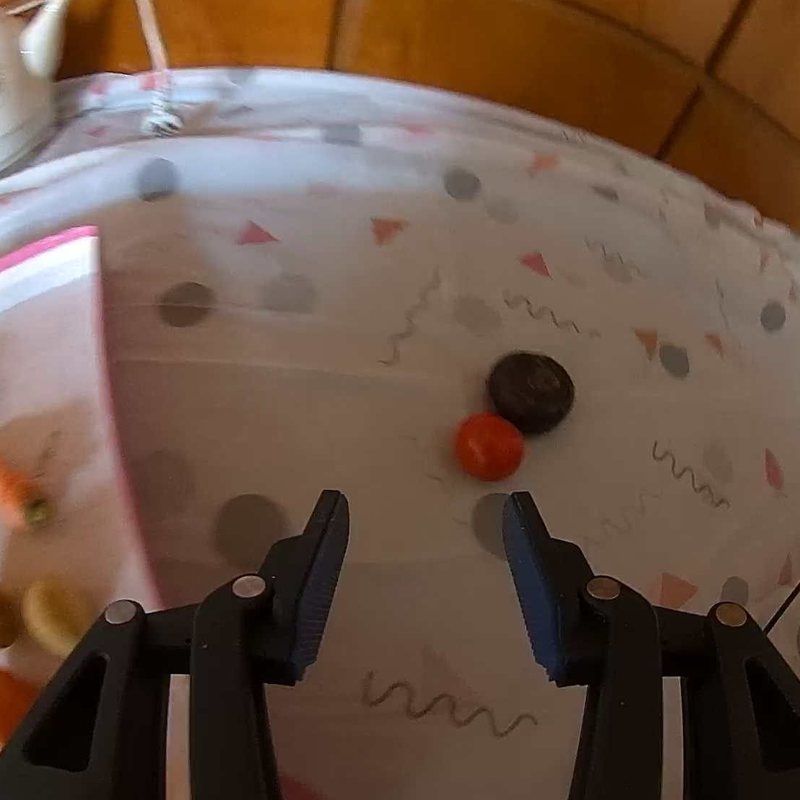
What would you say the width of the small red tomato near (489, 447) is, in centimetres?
2.9 centimetres

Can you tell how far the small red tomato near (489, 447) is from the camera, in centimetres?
17.7 centimetres

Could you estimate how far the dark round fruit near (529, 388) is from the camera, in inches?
7.8 inches

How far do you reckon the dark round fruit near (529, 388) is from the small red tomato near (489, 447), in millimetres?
38 millimetres

